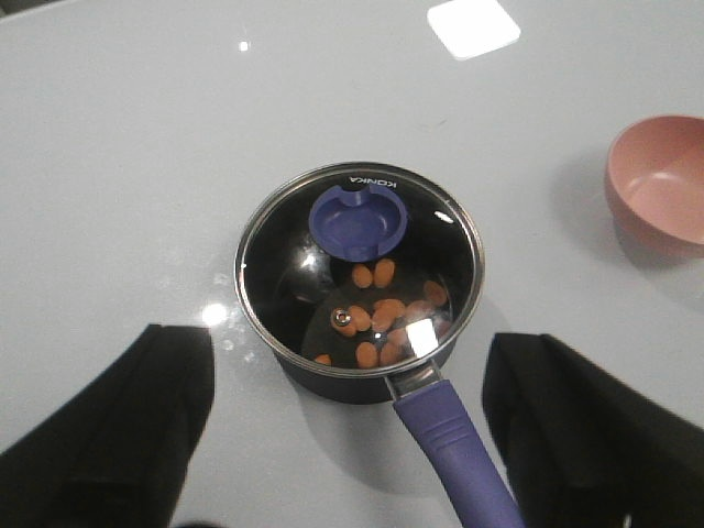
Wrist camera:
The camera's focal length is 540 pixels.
Taking depth into account, pixel [194, 22] and pixel [580, 406] are six hundred seventy-four millimetres apart.
Taking depth into account, pixel [451, 147] and pixel [633, 98] are one hundred ninety-nine millimetres apart.
Taking depth into account, pixel [103, 394] and pixel [479, 450] are two hundred fifty-seven millimetres apart.
Pixel [103, 394] appears at a camera distance of eighty-three millimetres.
In camera coordinates, pixel [194, 22] has a depth of six hundred fifty-two millimetres.
Along the camera's viewing axis, pixel [633, 98] is five hundred fifty-nine millimetres out.
Of pixel [580, 406] and pixel [451, 147], the one nearer the lens is pixel [580, 406].
Pixel [289, 160] appears at a camera distance of five hundred thirty-four millimetres.
